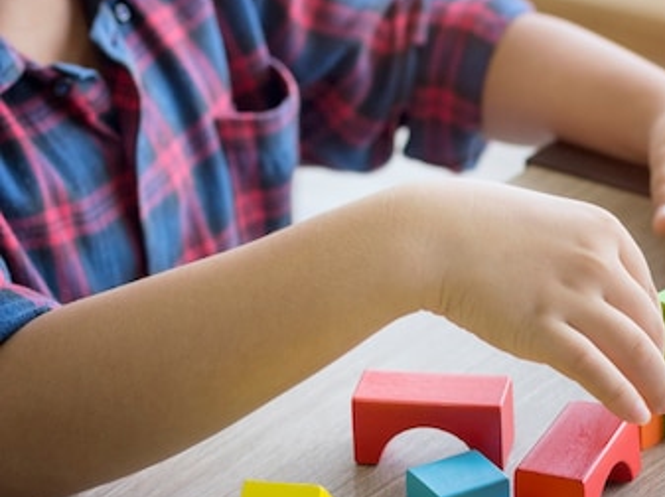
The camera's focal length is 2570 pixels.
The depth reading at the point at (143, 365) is 95 cm.
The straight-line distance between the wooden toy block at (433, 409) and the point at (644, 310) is 9 cm.
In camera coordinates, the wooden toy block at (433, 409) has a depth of 95 cm.
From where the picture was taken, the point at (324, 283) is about 95 cm away.
